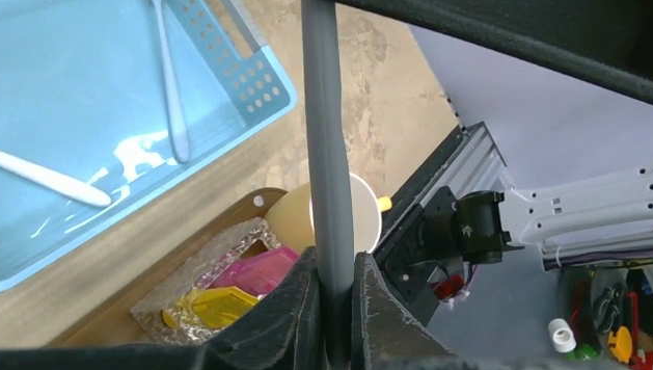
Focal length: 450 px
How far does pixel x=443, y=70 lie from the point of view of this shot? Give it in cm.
80.5 centimeters.
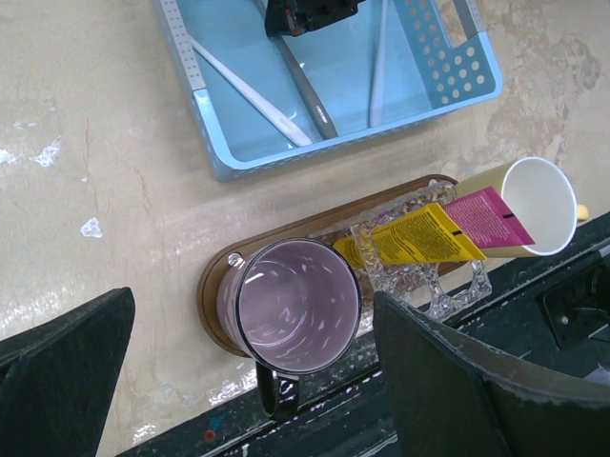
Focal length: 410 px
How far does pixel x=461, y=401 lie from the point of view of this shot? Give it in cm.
8.3 centimeters.
